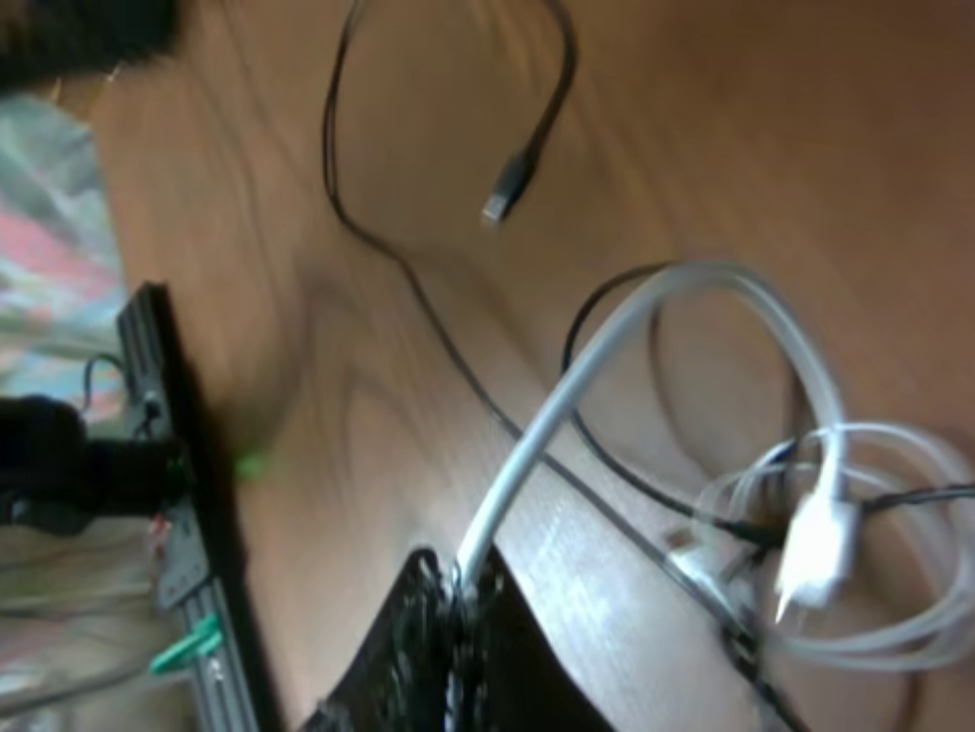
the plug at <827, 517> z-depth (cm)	28.0
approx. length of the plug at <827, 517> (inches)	1.9
